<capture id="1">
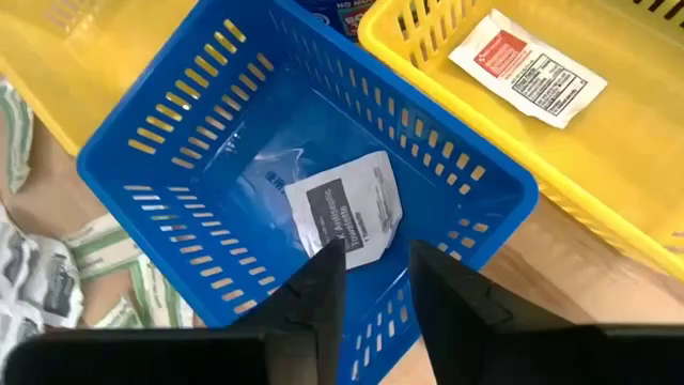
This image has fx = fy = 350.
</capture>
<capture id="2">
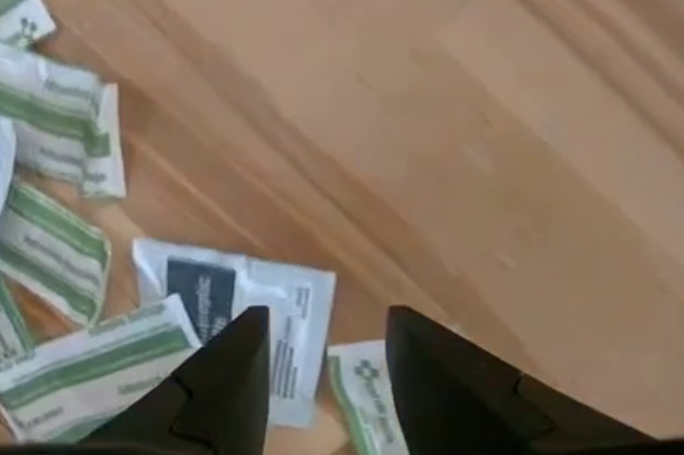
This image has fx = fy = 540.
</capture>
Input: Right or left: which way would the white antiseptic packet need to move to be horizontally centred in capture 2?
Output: Right.
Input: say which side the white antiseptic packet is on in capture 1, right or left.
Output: Right.
